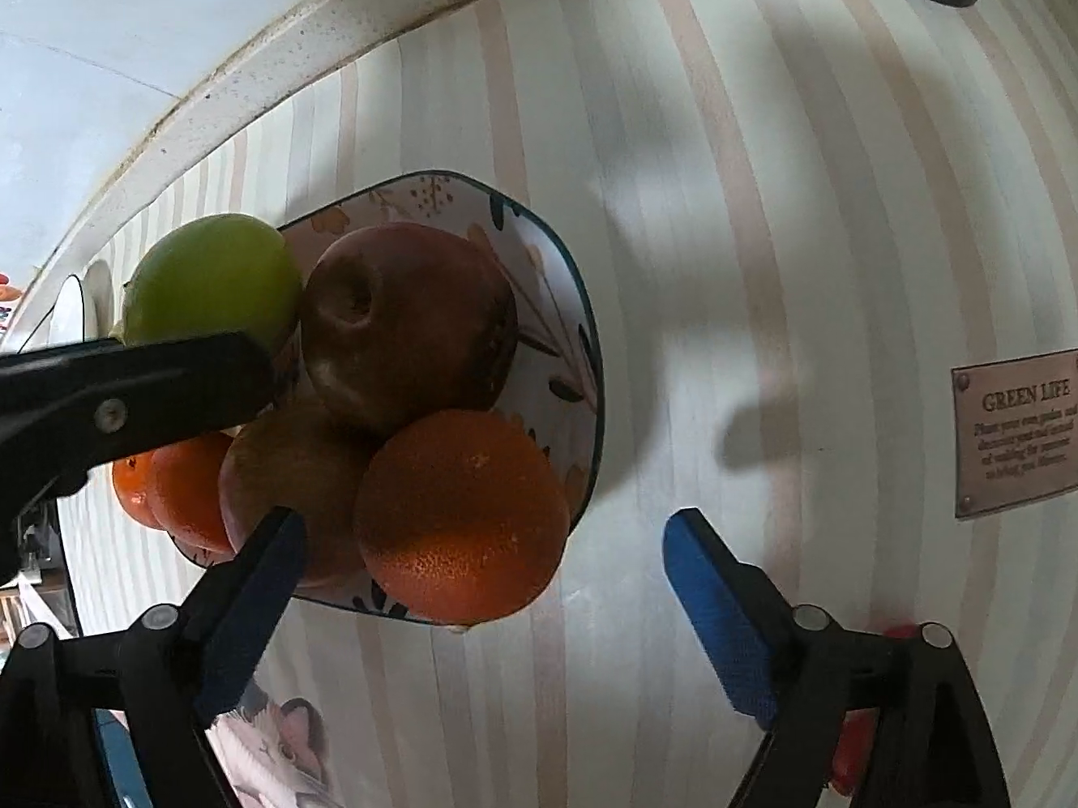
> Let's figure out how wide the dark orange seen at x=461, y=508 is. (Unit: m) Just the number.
0.050
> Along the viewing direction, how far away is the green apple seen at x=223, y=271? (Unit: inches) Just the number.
4.6
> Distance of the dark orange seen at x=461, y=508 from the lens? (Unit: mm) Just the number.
102
